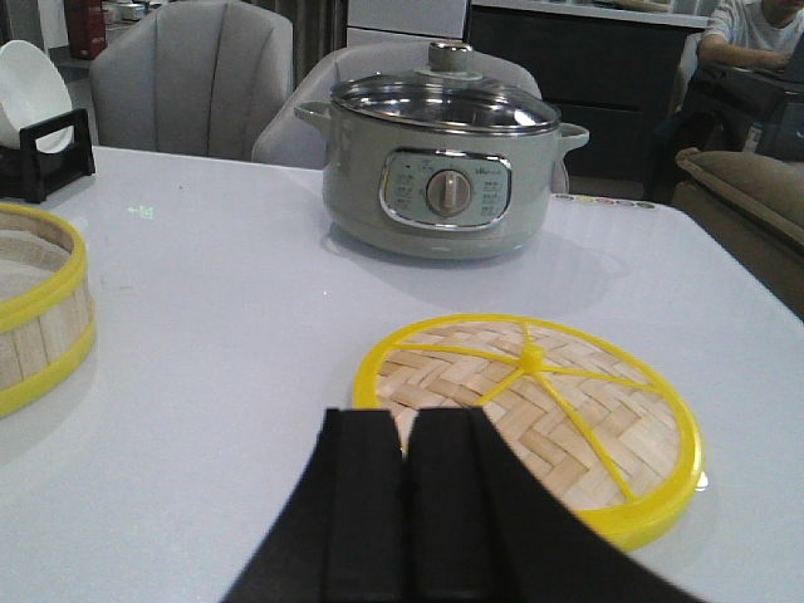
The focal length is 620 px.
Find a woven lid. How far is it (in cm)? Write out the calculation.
Position in the image: (596, 423)
Endpoints: (388, 337), (695, 484)
Size in the image = √((695 - 388)² + (484 - 337)²) = 340 px
Actual size ≈ 21.3 cm
Depth = focal length × actual size / size in the image = 620 × 21.3 / 340 = 38.8 cm
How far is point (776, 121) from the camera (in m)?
1.660
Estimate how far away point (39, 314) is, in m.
0.374
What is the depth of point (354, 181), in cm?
59.2
